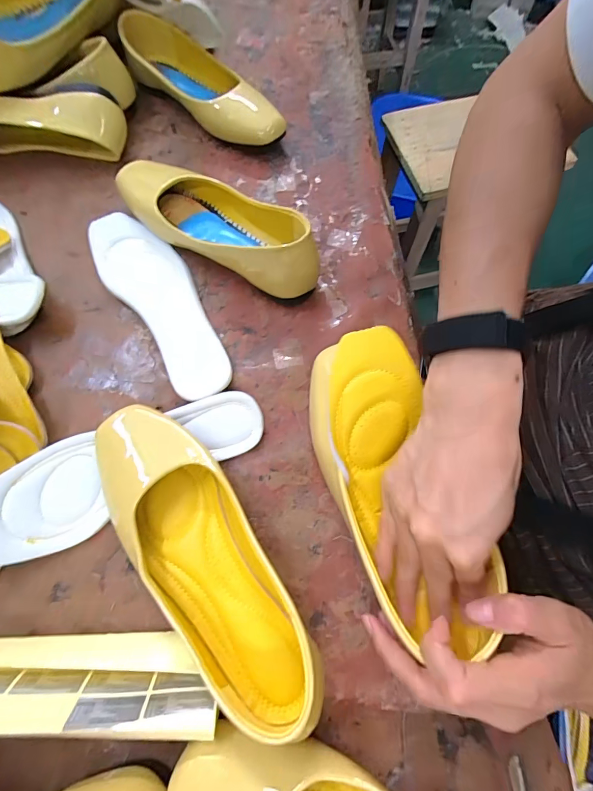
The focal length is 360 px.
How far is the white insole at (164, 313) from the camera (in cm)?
35.3
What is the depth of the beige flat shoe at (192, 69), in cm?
43.8
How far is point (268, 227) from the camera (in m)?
0.331
